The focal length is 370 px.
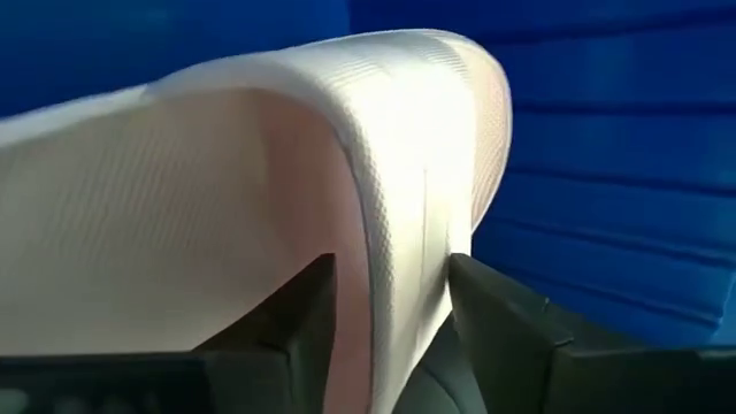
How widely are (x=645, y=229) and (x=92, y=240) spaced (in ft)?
0.688

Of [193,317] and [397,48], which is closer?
[397,48]

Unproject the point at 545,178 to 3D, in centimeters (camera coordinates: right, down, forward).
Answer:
(8.7, -1.2, 18.2)

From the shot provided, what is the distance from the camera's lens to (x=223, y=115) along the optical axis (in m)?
0.103

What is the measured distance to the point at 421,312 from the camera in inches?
4.03

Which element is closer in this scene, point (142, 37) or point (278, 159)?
point (278, 159)

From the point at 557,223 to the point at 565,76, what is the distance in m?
0.070

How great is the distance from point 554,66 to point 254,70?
0.439 feet

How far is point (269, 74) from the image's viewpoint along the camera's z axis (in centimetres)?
8.6

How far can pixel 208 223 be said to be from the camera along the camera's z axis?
11.9 centimetres

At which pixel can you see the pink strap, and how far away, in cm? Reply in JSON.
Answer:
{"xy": [385, 184], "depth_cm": 8.3}

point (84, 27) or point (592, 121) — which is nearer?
point (84, 27)

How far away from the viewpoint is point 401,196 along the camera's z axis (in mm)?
88

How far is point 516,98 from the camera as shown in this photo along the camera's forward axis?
17.6cm

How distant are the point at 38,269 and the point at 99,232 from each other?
17 mm

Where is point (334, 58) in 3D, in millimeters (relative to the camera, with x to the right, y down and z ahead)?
(-8, -35, 90)

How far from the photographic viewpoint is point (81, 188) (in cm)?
9.6

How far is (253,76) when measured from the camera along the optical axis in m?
0.088
